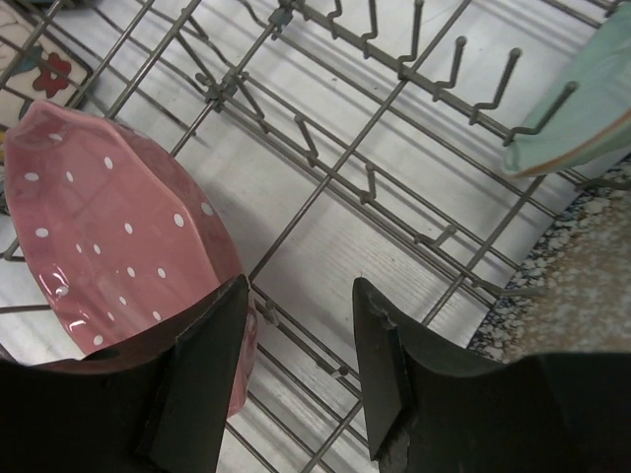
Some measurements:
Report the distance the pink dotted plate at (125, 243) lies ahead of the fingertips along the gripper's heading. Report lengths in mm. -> 50 millimeters
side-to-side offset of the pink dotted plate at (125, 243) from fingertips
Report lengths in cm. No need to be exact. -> left 10 centimeters
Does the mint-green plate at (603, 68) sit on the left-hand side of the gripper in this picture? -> no
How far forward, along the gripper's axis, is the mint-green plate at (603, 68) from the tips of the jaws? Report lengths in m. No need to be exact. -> 0.11 meters
